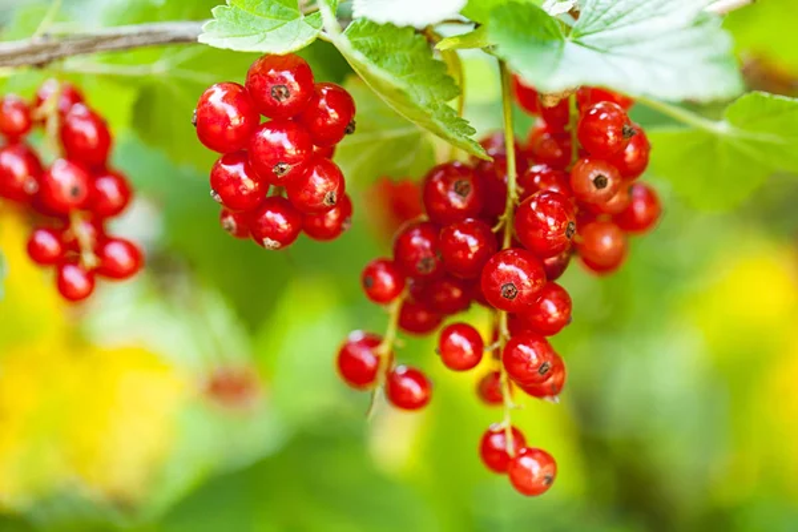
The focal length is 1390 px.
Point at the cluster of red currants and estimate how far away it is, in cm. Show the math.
Pixel: (510, 261)
Opposite edges: (414, 408), (609, 93)
Size in the image = √((609 − 414)² + (408 − 93)²) = 370 px
Actual size ≈ 5.4 cm
Depth = focal length × actual size ÷ size in the image = 1390 × 5.4 ÷ 370 = 20.3 cm
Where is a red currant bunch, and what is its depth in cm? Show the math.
Pixel: (277, 152)
Opposite edges: (264, 56), (290, 244)
Size in the image = √((290 − 264)² + (244 − 56)²) = 190 px
Actual size ≈ 2.6 cm
Depth = focal length × actual size ÷ size in the image = 1390 × 2.6 ÷ 190 = 19.0 cm
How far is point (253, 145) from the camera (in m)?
0.186
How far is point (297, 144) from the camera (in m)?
0.185
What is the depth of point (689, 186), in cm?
24.8
